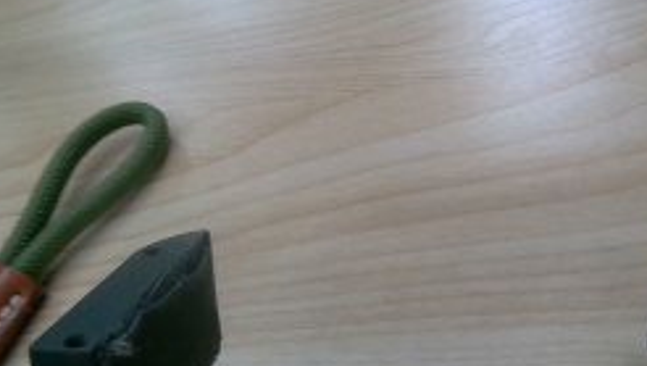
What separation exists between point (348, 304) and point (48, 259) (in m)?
0.09

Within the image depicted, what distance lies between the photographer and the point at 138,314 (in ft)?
0.24

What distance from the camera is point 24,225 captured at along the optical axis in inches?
6.75

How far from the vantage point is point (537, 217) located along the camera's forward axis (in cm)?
13.2

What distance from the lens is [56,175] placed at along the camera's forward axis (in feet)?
0.60

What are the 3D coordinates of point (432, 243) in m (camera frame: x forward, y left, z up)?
(0.136, -0.027, -0.015)

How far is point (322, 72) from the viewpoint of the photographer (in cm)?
19.5

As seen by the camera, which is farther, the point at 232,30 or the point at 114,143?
the point at 232,30

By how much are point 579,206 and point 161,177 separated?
122 millimetres

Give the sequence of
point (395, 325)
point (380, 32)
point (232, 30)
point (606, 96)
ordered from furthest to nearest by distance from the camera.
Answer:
point (232, 30), point (380, 32), point (606, 96), point (395, 325)

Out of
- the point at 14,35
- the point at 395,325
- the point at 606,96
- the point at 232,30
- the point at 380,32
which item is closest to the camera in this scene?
the point at 395,325

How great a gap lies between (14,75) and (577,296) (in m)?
0.24

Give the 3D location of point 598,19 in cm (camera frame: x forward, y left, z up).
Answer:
(17.2, -8.5, 5.0)

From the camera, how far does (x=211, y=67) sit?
0.22m

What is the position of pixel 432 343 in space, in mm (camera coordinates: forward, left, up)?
(119, -24, -35)

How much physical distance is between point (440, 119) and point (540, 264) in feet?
0.18

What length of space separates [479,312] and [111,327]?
79 millimetres

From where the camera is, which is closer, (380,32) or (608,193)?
(608,193)

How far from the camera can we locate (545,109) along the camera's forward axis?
15.4cm

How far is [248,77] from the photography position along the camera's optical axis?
20.5 centimetres

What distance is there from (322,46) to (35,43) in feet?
0.47

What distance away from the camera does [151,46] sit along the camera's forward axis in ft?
0.79

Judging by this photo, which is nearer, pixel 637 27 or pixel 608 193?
pixel 608 193
